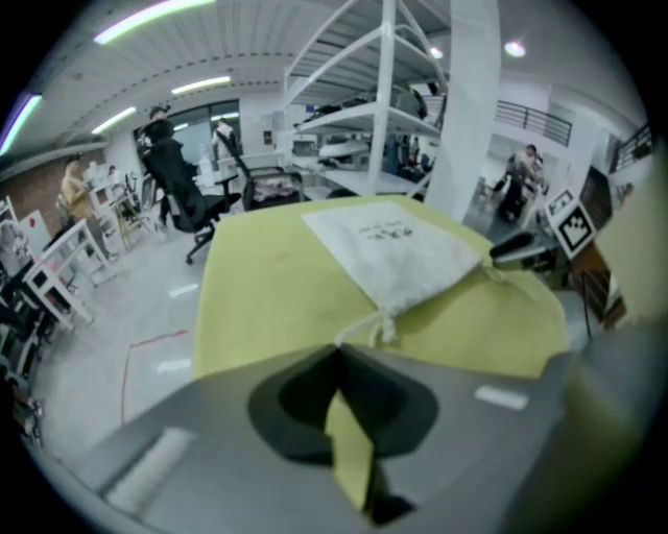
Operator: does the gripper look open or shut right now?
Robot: it's hard to tell for sure from this view.
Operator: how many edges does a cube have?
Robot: 12 edges
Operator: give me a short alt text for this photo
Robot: white drawstring pouch on a yellow-green table in a workshop
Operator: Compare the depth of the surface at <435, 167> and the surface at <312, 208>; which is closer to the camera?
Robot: surface at <312, 208>
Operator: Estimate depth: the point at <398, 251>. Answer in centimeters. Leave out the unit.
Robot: 23.0
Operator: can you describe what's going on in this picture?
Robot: a fisheye view from a gripper looks over a table with a yellow-green cover and a white drawstring pouch on it. behind it is a bright indoor workspace with black office chairs, white shelving and a few people in the background.
